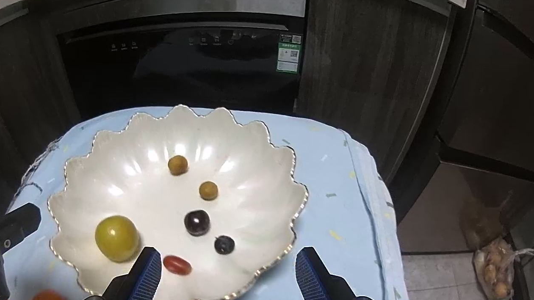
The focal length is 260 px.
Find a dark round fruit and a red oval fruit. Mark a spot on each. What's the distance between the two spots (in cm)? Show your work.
Dark round fruit: at (197, 222), depth ≈ 27.6 cm
Red oval fruit: at (178, 266), depth ≈ 24.6 cm
Gap across the image ≈ 4.3 cm
Depth gap = 27.6 - 24.6 = 3.0 cm
Distance = sqrt(gap across the image^2 + depth gap^2) = sqrt(4.3^2 + 3.0^2) = 5.2 cm
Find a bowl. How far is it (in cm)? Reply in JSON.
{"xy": [124, 176], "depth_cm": 33.6}
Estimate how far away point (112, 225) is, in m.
0.242
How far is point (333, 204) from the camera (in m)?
0.317
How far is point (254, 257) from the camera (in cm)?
24.7
